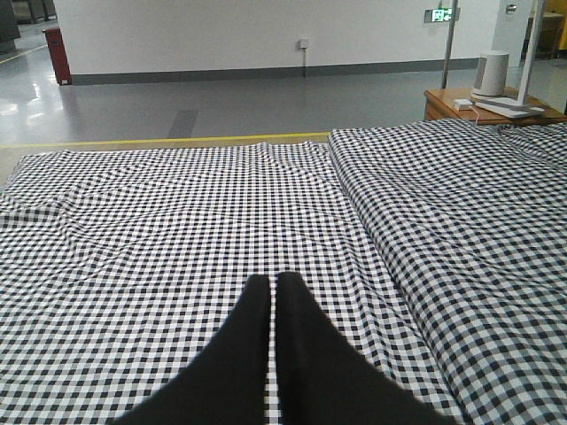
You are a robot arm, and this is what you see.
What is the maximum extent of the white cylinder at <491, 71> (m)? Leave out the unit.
0.18
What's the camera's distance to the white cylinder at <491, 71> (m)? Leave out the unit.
1.79
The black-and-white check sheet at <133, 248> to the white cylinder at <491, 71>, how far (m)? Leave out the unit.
1.58
